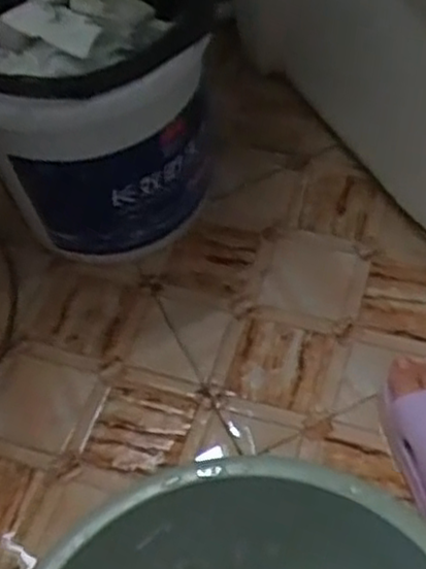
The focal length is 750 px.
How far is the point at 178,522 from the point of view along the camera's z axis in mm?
567

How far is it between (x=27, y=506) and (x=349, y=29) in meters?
0.580

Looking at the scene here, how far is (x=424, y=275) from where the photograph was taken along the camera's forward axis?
76.3 centimetres

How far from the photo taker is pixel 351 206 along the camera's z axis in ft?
2.730

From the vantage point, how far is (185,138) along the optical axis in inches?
28.90

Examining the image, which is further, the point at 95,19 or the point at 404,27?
the point at 404,27

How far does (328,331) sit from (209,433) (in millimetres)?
157

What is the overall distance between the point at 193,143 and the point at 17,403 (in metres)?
0.309

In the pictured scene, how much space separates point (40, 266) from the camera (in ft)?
2.718

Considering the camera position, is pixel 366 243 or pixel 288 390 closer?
pixel 288 390

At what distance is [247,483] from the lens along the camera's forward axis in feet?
1.751

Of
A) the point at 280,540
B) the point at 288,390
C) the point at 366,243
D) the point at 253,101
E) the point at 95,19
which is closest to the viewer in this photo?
the point at 280,540

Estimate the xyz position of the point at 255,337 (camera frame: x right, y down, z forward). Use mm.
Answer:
(42, 53, 742)

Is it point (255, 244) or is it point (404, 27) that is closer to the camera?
point (404, 27)

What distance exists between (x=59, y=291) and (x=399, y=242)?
368mm

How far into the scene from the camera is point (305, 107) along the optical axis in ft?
3.055

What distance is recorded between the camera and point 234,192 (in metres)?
0.855

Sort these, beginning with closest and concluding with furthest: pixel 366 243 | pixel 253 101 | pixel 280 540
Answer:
pixel 280 540 < pixel 366 243 < pixel 253 101

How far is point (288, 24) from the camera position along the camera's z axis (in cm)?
87.5

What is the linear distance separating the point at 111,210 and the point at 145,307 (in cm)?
11.5

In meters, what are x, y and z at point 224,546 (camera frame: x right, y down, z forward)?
(0.009, 0.207, 0.586)

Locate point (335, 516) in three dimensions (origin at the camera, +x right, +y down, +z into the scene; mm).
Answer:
(90, 170, 542)

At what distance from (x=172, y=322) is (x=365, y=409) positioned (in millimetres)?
218
